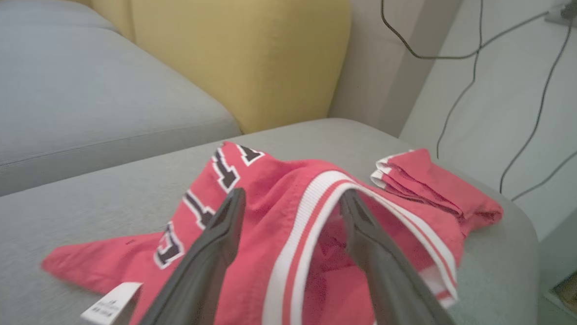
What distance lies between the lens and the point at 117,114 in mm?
468

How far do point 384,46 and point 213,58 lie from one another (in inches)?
19.05

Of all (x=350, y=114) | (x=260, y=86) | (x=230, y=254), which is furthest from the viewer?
(x=350, y=114)

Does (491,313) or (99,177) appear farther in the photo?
(99,177)

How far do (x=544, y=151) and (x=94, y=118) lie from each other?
1.08 metres

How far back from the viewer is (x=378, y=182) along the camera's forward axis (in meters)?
0.35

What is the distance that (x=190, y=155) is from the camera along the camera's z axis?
0.36 metres

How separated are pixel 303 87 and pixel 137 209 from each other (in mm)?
527

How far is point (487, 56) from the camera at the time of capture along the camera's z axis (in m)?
0.68

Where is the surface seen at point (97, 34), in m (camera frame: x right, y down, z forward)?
(-0.788, -0.530, 0.980)

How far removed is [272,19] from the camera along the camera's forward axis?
53.8 cm

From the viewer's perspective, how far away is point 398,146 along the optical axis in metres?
0.55

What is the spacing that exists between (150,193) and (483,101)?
89.4cm

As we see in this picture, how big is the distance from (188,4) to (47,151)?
2.049 ft

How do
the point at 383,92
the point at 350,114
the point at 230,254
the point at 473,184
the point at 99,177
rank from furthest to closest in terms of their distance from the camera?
1. the point at 350,114
2. the point at 383,92
3. the point at 473,184
4. the point at 99,177
5. the point at 230,254

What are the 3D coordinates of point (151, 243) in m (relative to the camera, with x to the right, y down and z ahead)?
(-0.114, 0.067, 0.193)

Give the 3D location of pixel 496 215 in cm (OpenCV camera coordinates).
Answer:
(30.1, 7.7, 32.9)

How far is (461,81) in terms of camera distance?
74.3 cm

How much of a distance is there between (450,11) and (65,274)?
3.138 feet

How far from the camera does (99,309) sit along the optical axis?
5.99 inches

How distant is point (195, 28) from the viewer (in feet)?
2.47

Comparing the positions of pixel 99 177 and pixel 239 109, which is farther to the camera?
pixel 239 109

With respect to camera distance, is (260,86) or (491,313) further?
(260,86)
